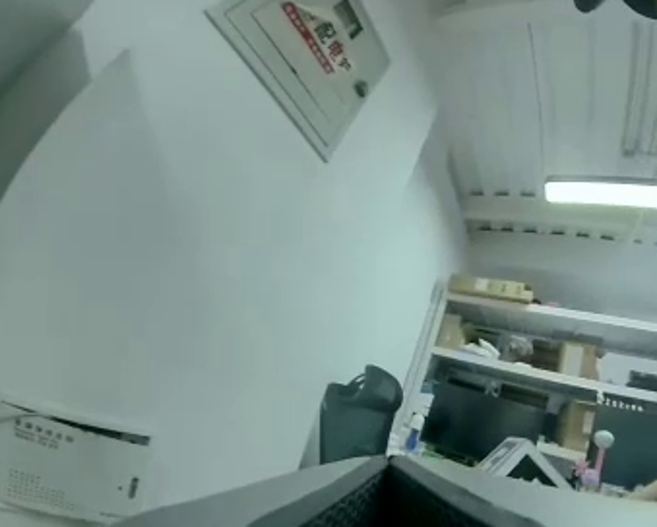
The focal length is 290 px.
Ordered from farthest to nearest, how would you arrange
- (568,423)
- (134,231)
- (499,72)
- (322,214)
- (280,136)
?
1. (499,72)
2. (568,423)
3. (322,214)
4. (280,136)
5. (134,231)

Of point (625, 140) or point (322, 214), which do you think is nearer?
point (322, 214)

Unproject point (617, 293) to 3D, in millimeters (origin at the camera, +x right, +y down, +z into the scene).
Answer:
(2456, 182, 1758)

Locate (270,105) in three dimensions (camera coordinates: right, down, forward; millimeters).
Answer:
(-148, -378, 685)

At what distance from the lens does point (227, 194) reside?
0.633 metres

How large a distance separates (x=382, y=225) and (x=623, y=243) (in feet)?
8.142

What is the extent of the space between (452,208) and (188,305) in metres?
2.168

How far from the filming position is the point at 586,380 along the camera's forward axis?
1165mm

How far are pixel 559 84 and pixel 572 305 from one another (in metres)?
2.036

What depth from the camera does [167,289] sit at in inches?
21.68

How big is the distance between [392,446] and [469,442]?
418 mm

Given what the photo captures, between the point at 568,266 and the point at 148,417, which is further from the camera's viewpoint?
the point at 568,266

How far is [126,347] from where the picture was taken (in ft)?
1.612

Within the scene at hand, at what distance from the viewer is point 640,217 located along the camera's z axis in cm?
131.9

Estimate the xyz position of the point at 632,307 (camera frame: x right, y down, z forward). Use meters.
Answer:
(2.672, 0.304, 1.719)

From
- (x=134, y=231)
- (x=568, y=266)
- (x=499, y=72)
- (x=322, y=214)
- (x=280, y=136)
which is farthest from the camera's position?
(x=568, y=266)

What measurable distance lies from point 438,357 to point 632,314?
6.553 feet

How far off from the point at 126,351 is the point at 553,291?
3.021 m

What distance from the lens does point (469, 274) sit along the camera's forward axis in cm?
257.8

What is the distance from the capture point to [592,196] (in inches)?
50.97

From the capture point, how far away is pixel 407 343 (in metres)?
1.799

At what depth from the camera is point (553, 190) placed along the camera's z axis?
142.7 centimetres
